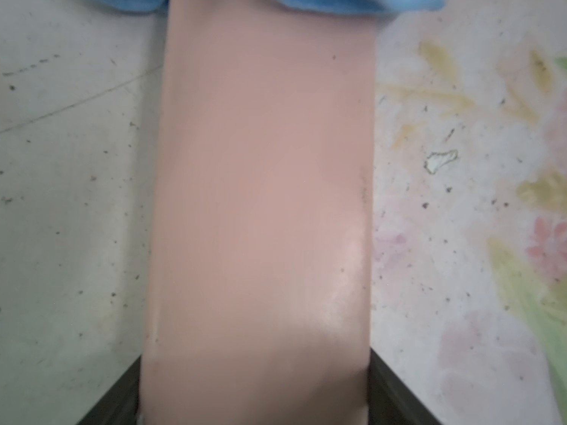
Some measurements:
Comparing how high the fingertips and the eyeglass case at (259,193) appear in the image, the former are lower.
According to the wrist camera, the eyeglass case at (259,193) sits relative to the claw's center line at 5.7cm up.
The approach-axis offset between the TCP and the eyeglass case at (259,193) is 1.7cm.
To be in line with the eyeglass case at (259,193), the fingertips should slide 0.1cm right.
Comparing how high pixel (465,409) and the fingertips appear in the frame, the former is lower.
